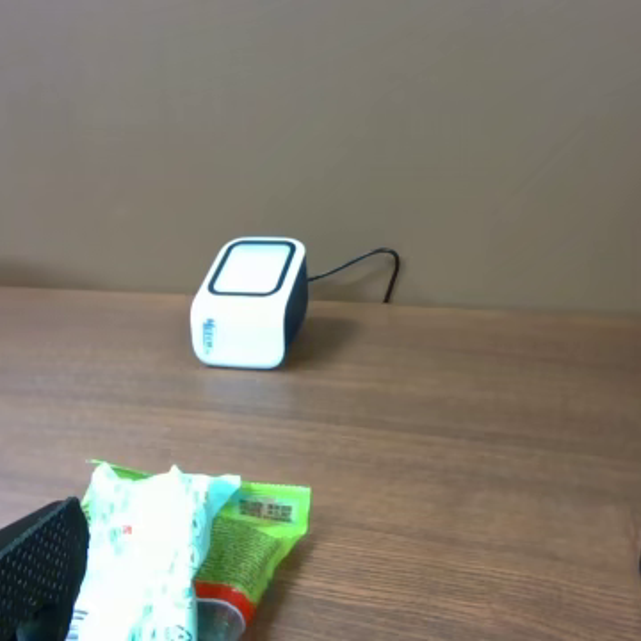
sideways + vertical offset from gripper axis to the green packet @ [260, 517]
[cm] To center the green packet @ [260, 517] on the tool axis, the gripper moves 6.0 centimeters left and 16.6 centimeters down.
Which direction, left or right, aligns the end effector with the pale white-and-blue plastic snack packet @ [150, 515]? It's left for the pale white-and-blue plastic snack packet @ [150, 515].
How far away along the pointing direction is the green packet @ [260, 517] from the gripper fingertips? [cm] The green packet @ [260, 517] is 17.7 centimeters ahead.
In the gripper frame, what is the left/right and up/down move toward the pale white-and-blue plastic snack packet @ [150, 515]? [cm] The sideways and vertical offset from the gripper's axis to the pale white-and-blue plastic snack packet @ [150, 515] is 10.8 centimeters left and 13.8 centimeters down.
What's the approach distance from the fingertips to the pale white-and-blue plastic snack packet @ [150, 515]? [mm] Roughly 148 millimeters ahead of the tips.
